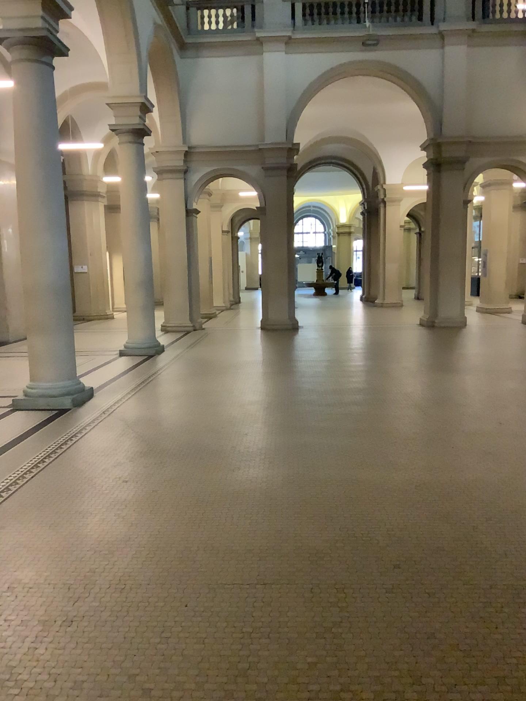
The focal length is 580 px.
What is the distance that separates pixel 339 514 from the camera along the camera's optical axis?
3.70 metres

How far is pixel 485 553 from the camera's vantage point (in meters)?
3.16

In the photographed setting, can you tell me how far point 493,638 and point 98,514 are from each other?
2.43 m

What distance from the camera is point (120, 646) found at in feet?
8.03

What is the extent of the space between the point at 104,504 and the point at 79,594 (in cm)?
113

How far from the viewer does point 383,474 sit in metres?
4.42

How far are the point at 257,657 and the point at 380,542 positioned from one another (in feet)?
3.89

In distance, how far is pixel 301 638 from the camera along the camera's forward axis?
2463mm

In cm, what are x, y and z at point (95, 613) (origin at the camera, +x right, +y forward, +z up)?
(-76, 268, -125)

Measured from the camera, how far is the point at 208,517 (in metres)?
3.70

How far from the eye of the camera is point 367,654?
92.7 inches

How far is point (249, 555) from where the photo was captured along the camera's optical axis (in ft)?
10.5

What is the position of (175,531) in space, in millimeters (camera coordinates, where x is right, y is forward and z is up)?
(-522, 3510, -1138)

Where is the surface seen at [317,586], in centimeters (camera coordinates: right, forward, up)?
(28, 286, -120)

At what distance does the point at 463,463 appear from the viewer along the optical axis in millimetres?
4590
